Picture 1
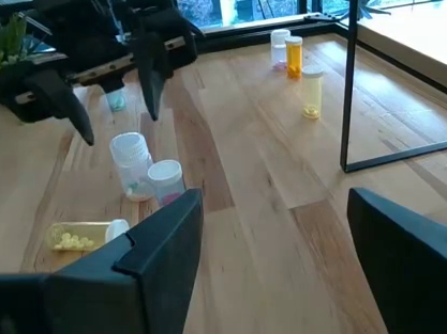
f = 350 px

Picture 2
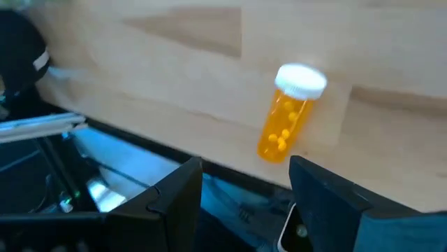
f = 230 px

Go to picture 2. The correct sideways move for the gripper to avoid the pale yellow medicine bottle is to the left.
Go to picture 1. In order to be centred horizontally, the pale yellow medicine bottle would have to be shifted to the left.
